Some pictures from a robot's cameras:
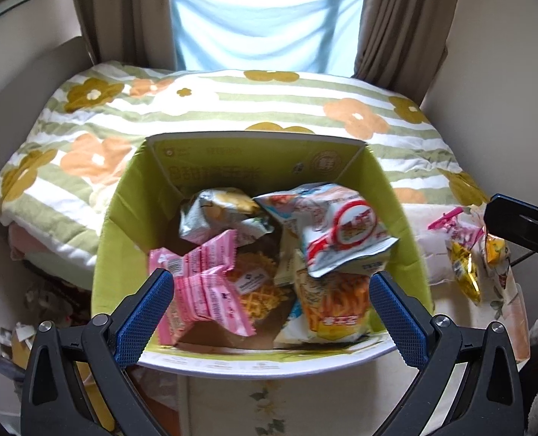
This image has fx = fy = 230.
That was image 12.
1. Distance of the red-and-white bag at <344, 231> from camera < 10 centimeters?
No
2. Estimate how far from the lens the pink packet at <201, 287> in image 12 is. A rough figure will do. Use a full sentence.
The distance between the lens and the pink packet at <201, 287> in image 12 is 23 centimeters.
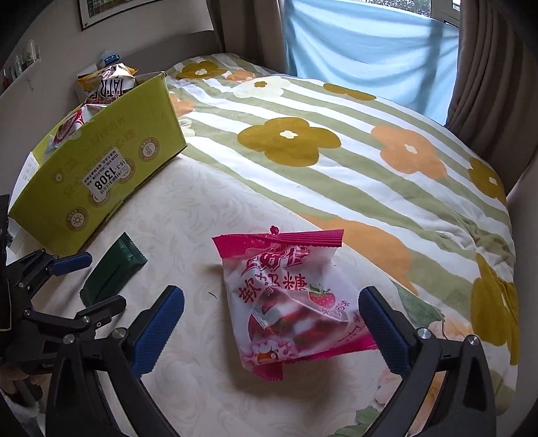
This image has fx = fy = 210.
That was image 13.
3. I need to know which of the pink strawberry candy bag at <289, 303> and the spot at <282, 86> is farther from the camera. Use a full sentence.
Of the pink strawberry candy bag at <289, 303> and the spot at <282, 86>, the camera is farther from the spot at <282, 86>.
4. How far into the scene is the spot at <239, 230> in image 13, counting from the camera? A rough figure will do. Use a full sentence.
The distance from the camera to the spot at <239, 230> in image 13 is 18 centimeters.
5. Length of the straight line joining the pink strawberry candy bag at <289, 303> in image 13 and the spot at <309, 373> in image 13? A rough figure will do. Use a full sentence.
The real-world distance between the pink strawberry candy bag at <289, 303> in image 13 and the spot at <309, 373> in image 13 is approximately 6 centimeters.
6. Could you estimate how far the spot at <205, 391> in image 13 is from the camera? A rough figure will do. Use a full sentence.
Seen from the camera, the spot at <205, 391> in image 13 lies at a depth of 10 centimeters.
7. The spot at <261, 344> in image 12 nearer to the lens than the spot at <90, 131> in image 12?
Yes
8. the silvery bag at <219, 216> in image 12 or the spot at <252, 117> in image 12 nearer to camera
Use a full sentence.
In the depth comparison of the silvery bag at <219, 216> in image 12 and the spot at <252, 117> in image 12, the closer one is the silvery bag at <219, 216> in image 12.
